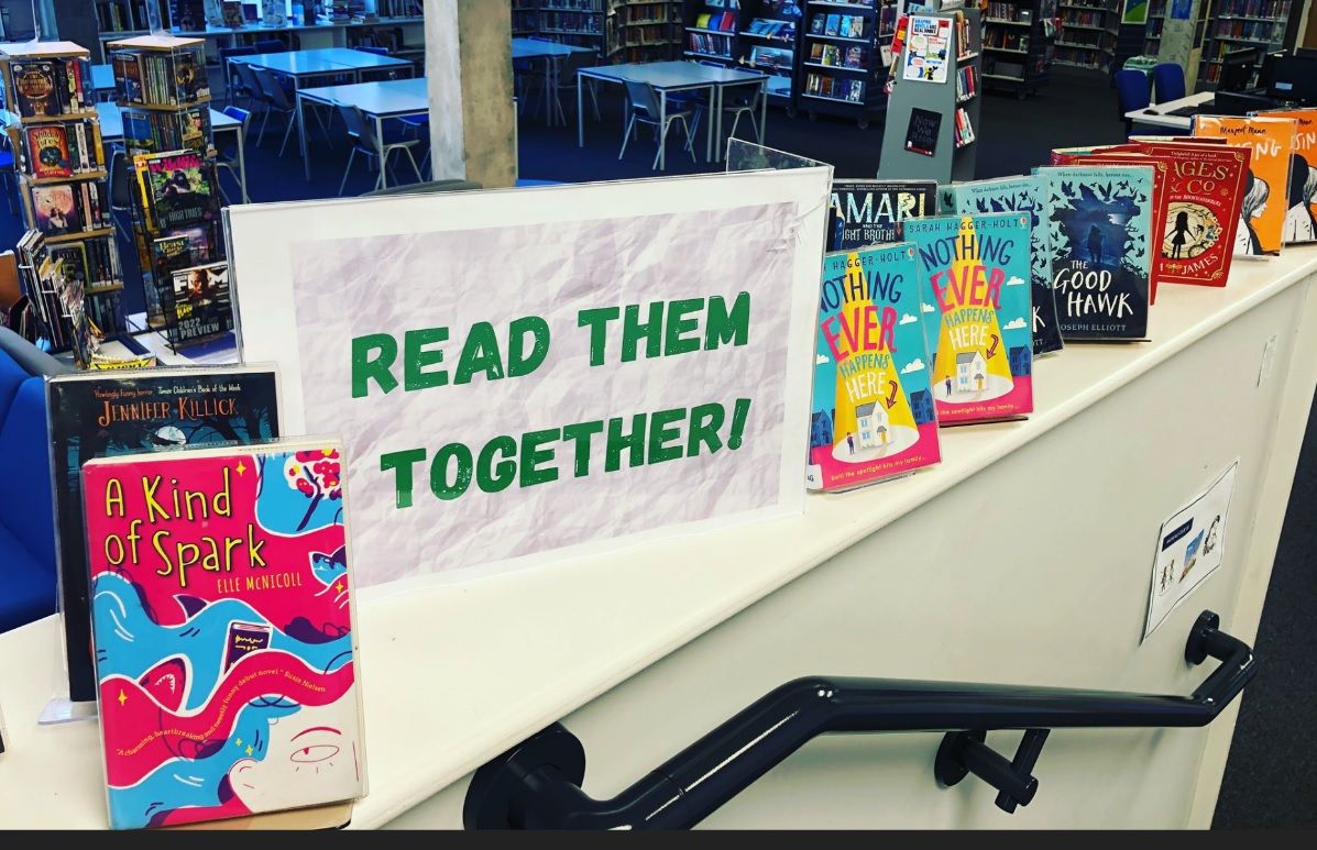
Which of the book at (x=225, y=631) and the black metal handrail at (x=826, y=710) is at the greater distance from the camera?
That would be the black metal handrail.

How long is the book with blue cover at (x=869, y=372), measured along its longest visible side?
Estimated 0.20 m.

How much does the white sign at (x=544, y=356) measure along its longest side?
Estimated 0.43 m.

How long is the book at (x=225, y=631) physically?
Probably 0.23 m.

